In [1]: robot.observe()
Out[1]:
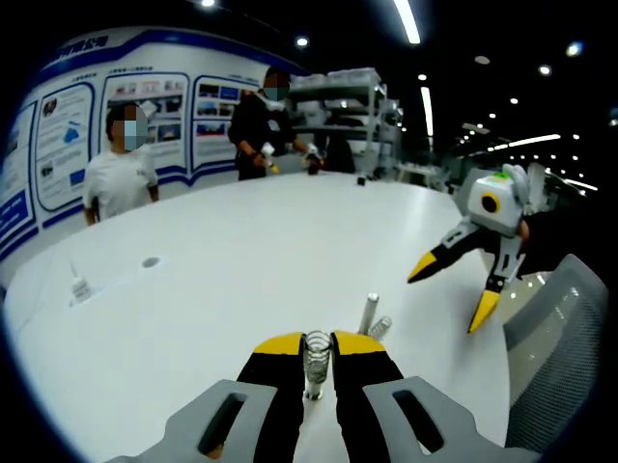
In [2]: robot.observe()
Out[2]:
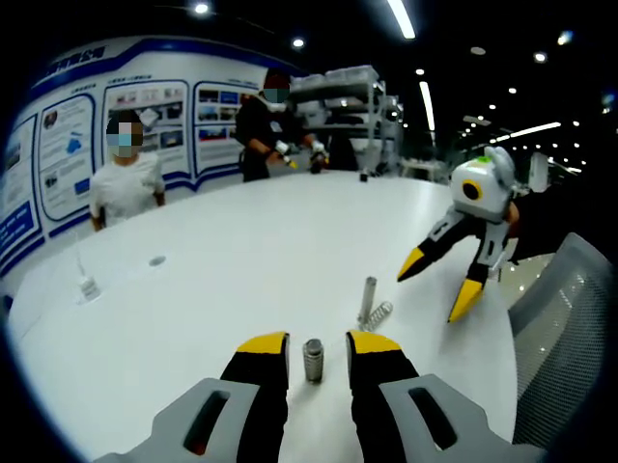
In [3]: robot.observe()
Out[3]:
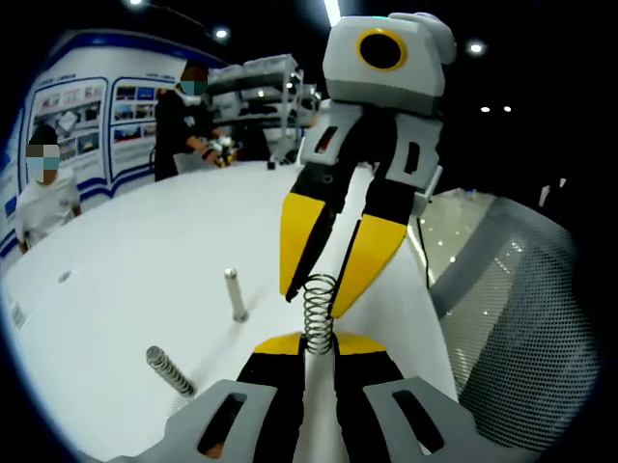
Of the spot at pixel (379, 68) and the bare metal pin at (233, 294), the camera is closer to the spot at pixel (379, 68).
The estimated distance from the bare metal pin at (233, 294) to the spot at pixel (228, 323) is 3.9 cm.
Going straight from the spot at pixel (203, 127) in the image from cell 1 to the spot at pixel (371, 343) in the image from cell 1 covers 237.5 cm.
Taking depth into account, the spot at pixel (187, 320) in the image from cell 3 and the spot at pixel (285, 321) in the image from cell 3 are 10.5 cm apart.
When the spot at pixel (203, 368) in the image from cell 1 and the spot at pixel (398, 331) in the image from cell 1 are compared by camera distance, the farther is the spot at pixel (398, 331) in the image from cell 1.
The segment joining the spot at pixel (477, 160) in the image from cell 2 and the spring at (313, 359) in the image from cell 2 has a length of 26.9 cm.
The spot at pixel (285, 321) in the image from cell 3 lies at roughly 19.3 cm from the camera.
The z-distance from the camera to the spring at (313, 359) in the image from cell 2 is 13.1 cm.
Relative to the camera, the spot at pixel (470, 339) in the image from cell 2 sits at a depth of 16.6 cm.
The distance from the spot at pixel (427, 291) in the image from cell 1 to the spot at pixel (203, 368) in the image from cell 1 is 32.7 cm.
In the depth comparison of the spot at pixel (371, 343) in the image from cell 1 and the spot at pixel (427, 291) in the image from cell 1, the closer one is the spot at pixel (371, 343) in the image from cell 1.
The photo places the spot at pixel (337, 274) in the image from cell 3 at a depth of 27.0 cm.
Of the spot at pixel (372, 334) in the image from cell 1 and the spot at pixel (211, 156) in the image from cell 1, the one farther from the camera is the spot at pixel (211, 156) in the image from cell 1.
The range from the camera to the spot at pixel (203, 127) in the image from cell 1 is 173.0 cm.
